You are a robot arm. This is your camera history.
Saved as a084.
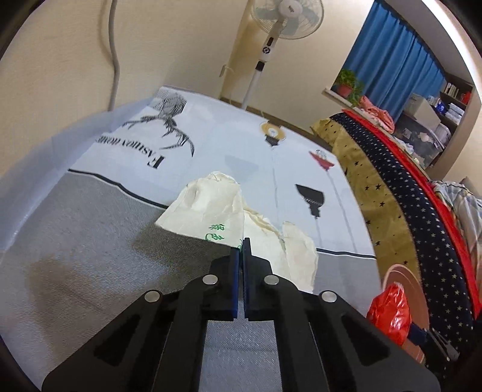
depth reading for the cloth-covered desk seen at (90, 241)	12 centimetres
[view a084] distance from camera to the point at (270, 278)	8 centimetres
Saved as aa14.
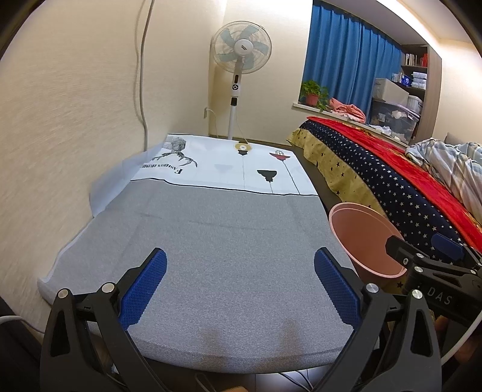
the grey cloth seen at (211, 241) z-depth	28 centimetres
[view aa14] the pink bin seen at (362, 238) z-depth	46 centimetres
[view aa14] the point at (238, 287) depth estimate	22 centimetres
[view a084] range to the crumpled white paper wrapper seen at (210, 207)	14 centimetres
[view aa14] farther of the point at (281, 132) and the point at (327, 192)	the point at (281, 132)
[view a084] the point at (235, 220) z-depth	14 centimetres
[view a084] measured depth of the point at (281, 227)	22 centimetres
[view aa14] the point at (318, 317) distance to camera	18 centimetres
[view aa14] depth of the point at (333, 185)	72 centimetres
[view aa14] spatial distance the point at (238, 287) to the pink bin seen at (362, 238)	43 centimetres
